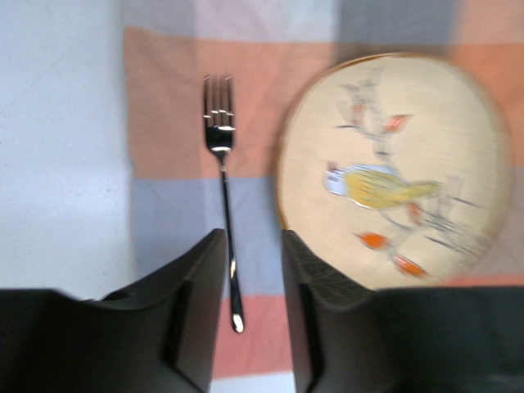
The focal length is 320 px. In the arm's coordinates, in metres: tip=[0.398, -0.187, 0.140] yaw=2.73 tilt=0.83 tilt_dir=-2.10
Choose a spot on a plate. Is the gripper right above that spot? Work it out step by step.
Plate: pixel (394, 179)
Where the gripper would land: (239, 212)
Error right in the image ~ 0.130 m
Error up in the image ~ 0.025 m
Image right, in the arm's axes = (cos(yaw), sin(yaw)) = (cos(2.73), sin(2.73)) = (-0.916, 0.400)
Image up, in the arm's axes = (-sin(yaw), cos(yaw)) = (-0.400, -0.916)
Move = error right * image right + error up * image up = 0.130 * (-0.916, 0.400) + 0.025 * (-0.400, -0.916) = (-0.129, 0.029) m
New position = tip + move = (0.398, -0.187) + (-0.129, 0.029) = (0.269, -0.158) m
Distance to move = sqrt((-0.129)**2 + 0.029**2) = 0.132 m
Lined up (within 0.02 m)? 0.132 >= 0.02, so no
